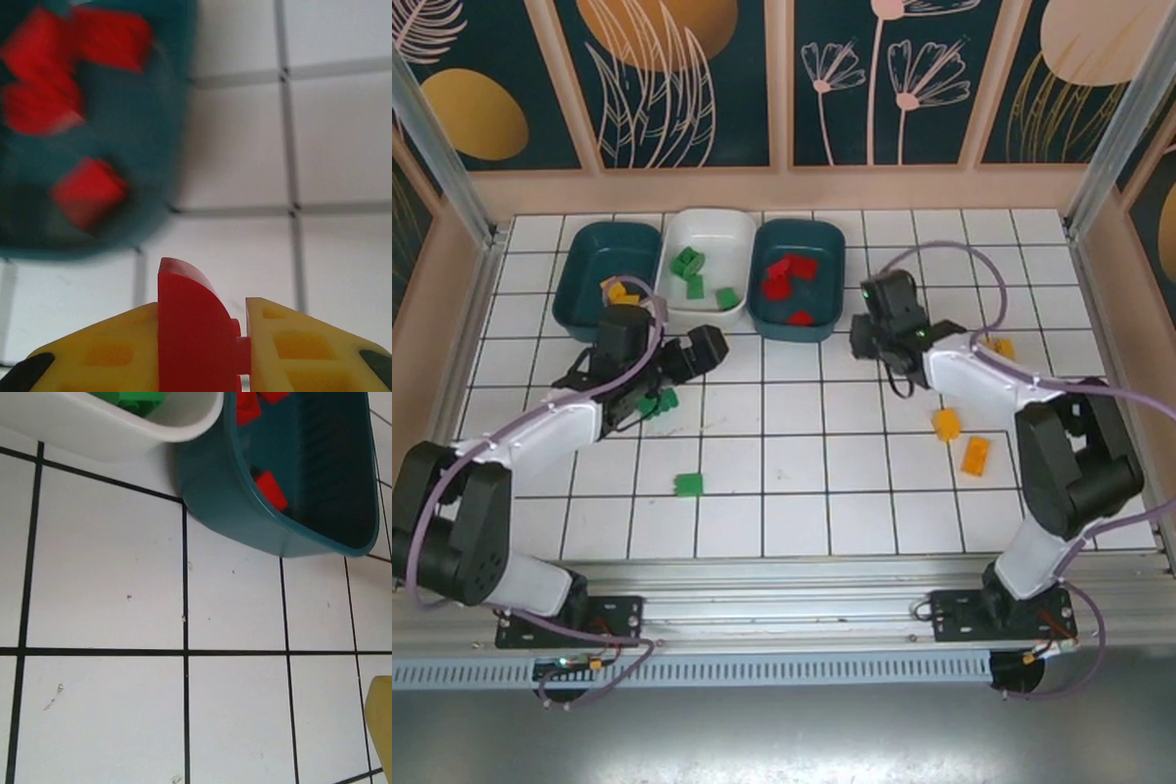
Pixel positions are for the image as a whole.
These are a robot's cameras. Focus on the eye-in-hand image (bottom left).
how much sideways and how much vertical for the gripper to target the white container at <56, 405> 5.1 centimetres to the left, 5.6 centimetres up
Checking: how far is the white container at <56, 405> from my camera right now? roughly 16.5 centimetres
